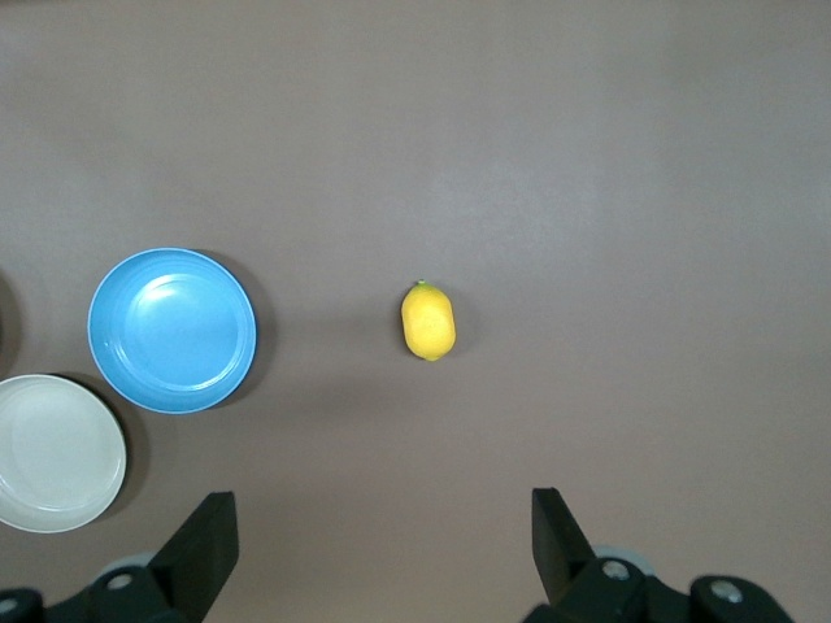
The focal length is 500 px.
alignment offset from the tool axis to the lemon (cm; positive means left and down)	(-2, -2)
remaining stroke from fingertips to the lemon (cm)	40
